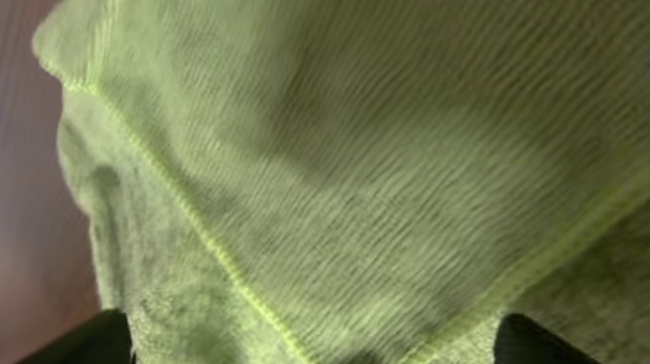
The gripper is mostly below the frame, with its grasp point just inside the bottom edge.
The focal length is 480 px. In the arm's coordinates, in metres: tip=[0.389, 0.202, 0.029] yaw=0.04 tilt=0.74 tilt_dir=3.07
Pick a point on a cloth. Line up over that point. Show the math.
Cloth: at (401, 133)
Going straight down, the gripper lands at: (400, 279)
Offset right in the image ≈ -0.005 m
Offset up in the image ≈ 0.036 m
Image right, in the arm's axes = (cos(yaw), sin(yaw)) = (cos(0.04), sin(0.04)) = (0.999, 0.040)
Image up, in the arm's axes = (-sin(yaw), cos(yaw)) = (-0.040, 0.999)
Move = offset right × image right + offset up × image up = -0.005 × (0.999, 0.040) + 0.036 × (-0.040, 0.999) = (-0.006, 0.036) m
Goal = tip + move = (0.389, 0.202) + (-0.006, 0.036) = (0.383, 0.238) m
Length of the move = √((-0.006)² + 0.036²) = 0.036 m
Lined up before the move (within 0.02 m)? 0.036 ≥ 0.02, so no
